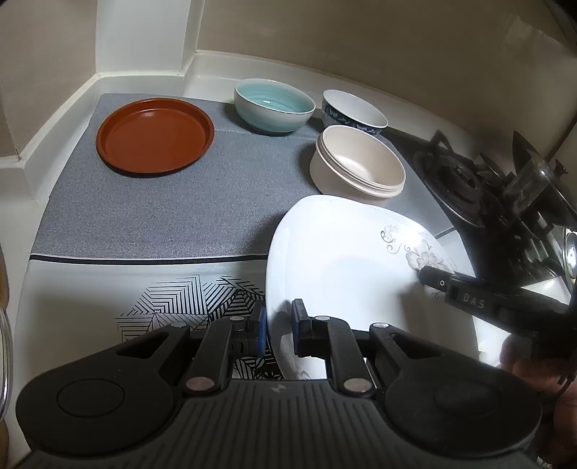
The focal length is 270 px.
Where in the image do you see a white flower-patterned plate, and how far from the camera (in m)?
(346, 267), 0.224 m

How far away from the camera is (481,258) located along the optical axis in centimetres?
34.9

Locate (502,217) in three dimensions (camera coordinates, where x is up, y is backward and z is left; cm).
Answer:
(5.5, -46.7, -50.8)

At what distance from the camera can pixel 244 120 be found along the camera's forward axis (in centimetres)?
35.1

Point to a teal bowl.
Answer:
(274, 105)

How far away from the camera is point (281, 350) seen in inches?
5.18

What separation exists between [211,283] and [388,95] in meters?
0.606

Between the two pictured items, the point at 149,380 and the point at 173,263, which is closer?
the point at 149,380

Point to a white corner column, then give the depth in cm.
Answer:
(144, 36), 26.9 cm

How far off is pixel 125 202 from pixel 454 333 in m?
0.332

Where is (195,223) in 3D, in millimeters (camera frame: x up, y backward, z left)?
(16, -239, 81)

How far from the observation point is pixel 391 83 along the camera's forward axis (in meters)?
0.534

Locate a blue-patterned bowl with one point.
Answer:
(353, 112)

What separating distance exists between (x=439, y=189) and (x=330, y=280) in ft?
1.137

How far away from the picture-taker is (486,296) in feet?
0.496

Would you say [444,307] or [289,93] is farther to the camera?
[289,93]

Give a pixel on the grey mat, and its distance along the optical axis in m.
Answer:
(173,213), 0.238 m

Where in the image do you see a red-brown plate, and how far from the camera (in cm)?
(155, 137), 28.8 cm

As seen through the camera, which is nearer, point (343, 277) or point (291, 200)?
point (343, 277)

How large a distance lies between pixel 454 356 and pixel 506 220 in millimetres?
624

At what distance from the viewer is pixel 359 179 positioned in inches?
10.90

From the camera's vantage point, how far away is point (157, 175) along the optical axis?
259mm

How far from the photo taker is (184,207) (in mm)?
246
